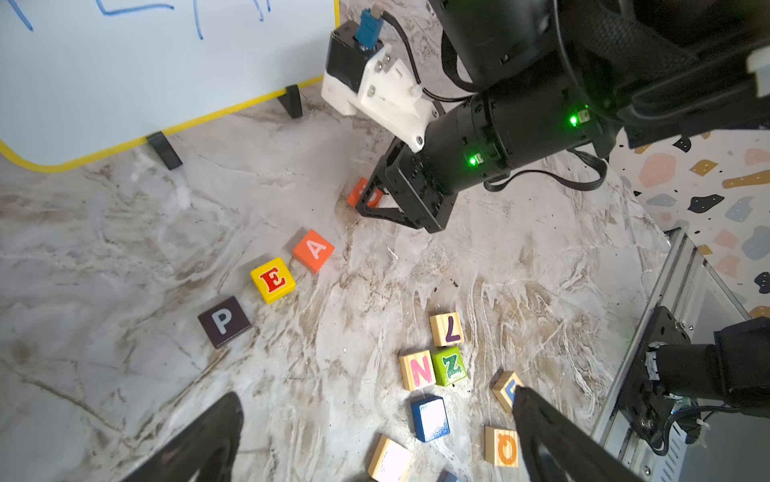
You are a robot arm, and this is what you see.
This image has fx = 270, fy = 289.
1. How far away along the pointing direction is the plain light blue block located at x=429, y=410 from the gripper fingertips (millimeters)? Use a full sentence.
The gripper's remaining advance to be level with the plain light blue block located at x=429, y=410 is 102 millimeters.
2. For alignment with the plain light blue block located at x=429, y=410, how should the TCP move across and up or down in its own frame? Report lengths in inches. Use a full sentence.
The in-plane displacement from the gripper axis to the plain light blue block located at x=429, y=410 amounts to 1.8 inches to the right and 6.0 inches down.
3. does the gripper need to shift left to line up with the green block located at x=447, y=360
No
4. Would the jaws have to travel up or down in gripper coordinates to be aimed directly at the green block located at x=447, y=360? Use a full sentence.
To aim directly at the green block located at x=447, y=360, the end effector must shift, in its own frame, down.
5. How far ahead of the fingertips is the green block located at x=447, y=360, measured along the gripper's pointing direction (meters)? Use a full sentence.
The fingertips would draw level with the green block located at x=447, y=360 after a forward move of 0.132 meters.
